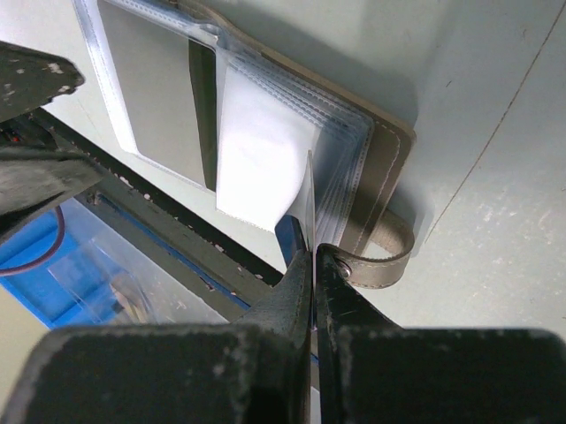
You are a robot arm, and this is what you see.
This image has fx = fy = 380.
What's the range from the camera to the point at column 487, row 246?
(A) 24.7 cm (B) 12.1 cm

(B) 12.1 cm

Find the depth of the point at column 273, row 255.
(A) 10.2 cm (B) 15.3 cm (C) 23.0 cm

(C) 23.0 cm

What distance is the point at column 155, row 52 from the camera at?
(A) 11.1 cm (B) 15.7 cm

(B) 15.7 cm

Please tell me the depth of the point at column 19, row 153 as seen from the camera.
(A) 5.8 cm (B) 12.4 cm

(B) 12.4 cm

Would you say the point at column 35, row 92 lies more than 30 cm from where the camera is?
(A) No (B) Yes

(A) No

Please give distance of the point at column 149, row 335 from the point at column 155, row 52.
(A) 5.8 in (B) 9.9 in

(A) 5.8 in

